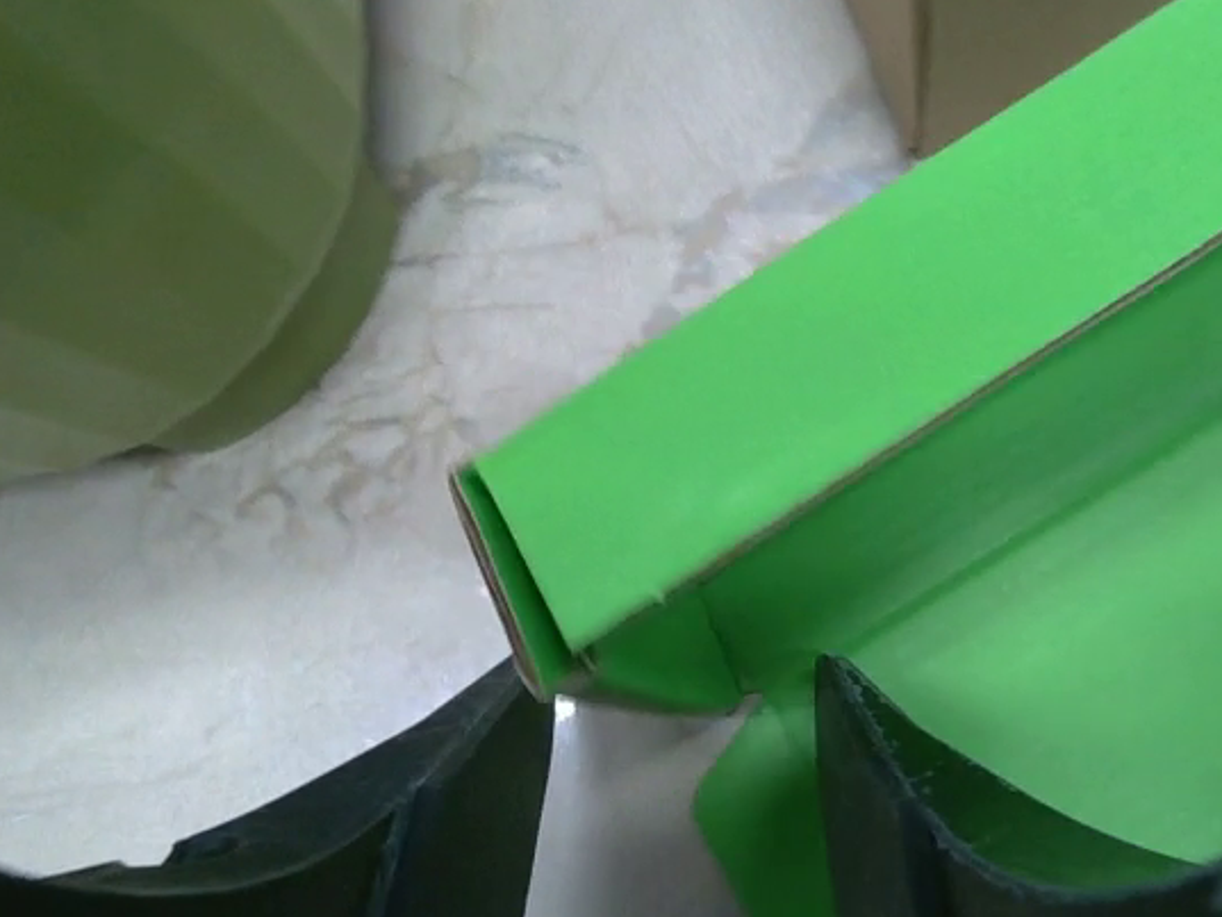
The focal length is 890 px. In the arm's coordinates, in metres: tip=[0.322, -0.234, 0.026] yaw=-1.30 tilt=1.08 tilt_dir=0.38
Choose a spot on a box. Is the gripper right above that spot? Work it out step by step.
Box: at (961, 44)
Spot straight below the gripper: (682, 674)
Offset right in the picture ≈ 0.049 m
Offset up in the picture ≈ 0.097 m
Picture right, in the arm's axes = (cos(yaw), sin(yaw)) = (cos(-1.30), sin(-1.30)) = (0.267, -0.964)
Picture up, in the arm's axes = (-sin(yaw), cos(yaw)) = (0.964, 0.267)
Move = offset right * picture right + offset up * picture up = 0.049 * (0.267, -0.964) + 0.097 * (0.964, 0.267) = (0.107, -0.021) m
Target = tip + move = (0.322, -0.234) + (0.107, -0.021) = (0.429, -0.255) m
Distance to move = sqrt(0.107^2 + (-0.021)^2) = 0.109 m
Lined up (within 0.02 m)? 0.109 >= 0.02, so no
